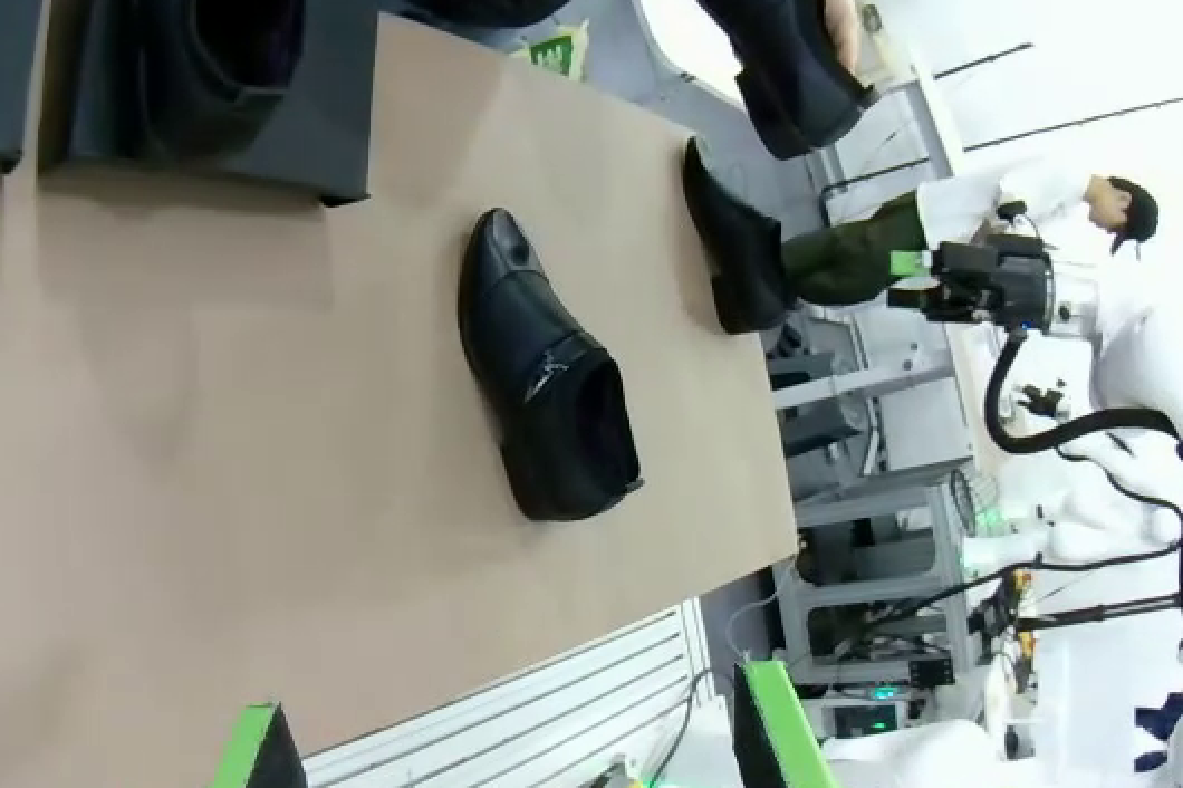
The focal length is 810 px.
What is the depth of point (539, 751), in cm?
83.9
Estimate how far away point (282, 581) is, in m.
0.511
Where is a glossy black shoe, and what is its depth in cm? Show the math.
Pixel: (552, 382)
Opposite edges: (490, 213), (594, 515)
Size in the image = √((594 - 490)² + (515 - 213)²) = 319 px
Actual size ≈ 26.8 cm
Depth = focal length × actual size / size in the image = 810 × 26.8 / 319 = 68.1 cm
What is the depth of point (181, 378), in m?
0.482
